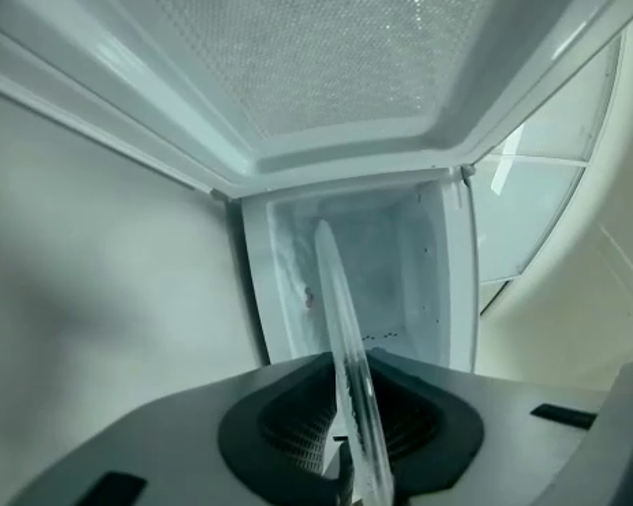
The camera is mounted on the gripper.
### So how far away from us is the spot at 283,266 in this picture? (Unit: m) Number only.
0.241

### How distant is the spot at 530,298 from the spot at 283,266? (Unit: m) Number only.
2.730

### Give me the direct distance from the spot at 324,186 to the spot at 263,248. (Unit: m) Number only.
0.092

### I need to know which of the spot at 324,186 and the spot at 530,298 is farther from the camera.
spot at 530,298

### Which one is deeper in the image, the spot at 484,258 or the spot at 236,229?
spot at 484,258

